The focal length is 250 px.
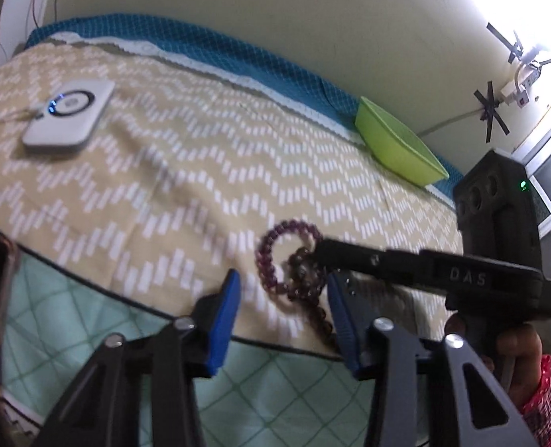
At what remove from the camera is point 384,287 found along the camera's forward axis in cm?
18.1

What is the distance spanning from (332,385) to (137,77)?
0.316m

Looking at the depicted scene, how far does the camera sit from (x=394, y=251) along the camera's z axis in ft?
0.412

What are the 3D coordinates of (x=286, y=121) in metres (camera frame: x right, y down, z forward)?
(0.012, -0.119, 0.270)

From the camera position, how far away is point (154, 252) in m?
0.116

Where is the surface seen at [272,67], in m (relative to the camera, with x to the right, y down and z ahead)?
(-0.007, -0.274, 0.371)

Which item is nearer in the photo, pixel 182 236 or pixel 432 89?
pixel 182 236

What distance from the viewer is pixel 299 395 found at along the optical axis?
10.5 centimetres

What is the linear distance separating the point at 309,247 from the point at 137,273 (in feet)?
0.367

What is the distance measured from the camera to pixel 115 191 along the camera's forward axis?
12.3 cm

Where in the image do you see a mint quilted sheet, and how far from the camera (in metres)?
[80,319], 0.079 metres

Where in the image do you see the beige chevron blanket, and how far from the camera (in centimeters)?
(207, 176), 16.4 centimeters

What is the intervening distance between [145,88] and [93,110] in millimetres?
77

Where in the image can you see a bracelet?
(264,265)

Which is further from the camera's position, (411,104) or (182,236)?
(411,104)

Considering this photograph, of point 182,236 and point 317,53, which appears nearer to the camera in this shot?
point 182,236

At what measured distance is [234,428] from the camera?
0.083 metres

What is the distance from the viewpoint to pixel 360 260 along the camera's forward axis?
0.140m

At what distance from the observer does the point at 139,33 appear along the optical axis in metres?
0.270

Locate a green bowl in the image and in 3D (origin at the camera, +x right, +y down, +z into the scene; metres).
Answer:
(399, 152), at (0.174, -0.101, 0.305)

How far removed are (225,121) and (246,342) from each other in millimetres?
189
